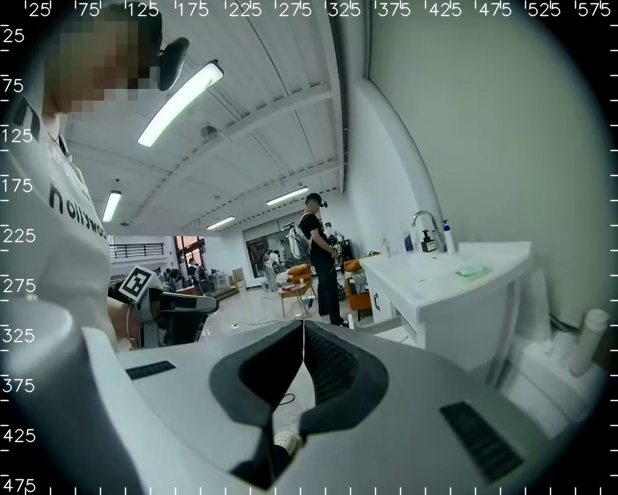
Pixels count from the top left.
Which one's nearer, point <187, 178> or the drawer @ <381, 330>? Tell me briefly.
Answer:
Closer: the drawer @ <381, 330>
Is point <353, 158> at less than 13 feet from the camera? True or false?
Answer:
True.
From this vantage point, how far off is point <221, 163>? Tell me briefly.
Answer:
It's 7.4 feet away.
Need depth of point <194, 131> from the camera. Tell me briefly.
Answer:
Somewhere near 4.5 feet.
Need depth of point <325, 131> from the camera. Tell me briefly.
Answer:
7.1 feet from the camera.
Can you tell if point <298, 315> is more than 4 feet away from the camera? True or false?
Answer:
True.
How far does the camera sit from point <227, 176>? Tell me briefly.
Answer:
Point <227, 176> sits about 8.7 feet away.
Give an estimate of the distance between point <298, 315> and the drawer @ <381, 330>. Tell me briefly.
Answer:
Roughly 6.1 feet in a straight line.
